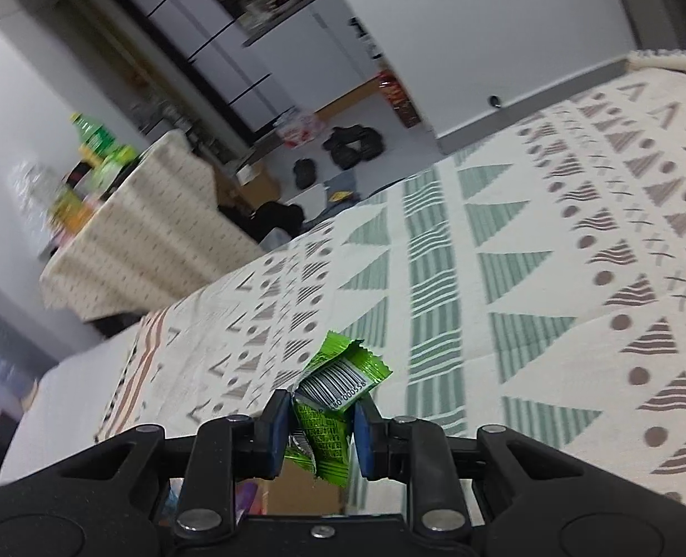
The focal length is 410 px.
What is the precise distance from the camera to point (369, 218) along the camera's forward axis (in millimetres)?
582

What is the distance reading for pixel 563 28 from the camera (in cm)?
110.9

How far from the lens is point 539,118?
48.4 centimetres

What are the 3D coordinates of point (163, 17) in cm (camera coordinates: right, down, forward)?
(-135.4, -206.2, 254.6)

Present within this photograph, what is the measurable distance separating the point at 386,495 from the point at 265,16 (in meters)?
2.822

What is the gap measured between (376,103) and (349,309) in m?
2.114

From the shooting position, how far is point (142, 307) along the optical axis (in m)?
0.923

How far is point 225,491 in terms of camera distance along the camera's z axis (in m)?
0.062

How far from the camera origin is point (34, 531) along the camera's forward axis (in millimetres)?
40

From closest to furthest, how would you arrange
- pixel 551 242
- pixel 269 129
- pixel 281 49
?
pixel 551 242 → pixel 281 49 → pixel 269 129

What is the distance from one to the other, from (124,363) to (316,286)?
505 mm

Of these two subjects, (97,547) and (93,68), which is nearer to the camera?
(97,547)

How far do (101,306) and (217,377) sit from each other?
22.54 inches

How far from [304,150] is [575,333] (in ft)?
7.659

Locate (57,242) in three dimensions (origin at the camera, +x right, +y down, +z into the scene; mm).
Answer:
(-877, -123, 1061)

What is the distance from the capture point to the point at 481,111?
1394 millimetres

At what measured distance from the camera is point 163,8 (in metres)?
2.492

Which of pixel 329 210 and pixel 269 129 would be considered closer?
pixel 329 210

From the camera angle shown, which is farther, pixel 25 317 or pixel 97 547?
pixel 25 317

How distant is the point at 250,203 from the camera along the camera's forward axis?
6.919ft

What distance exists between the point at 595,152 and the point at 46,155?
6.750 feet

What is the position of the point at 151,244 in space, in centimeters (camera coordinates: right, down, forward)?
(-45.3, -8.6, 91.2)

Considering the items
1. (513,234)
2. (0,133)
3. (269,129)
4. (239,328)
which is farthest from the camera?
(269,129)
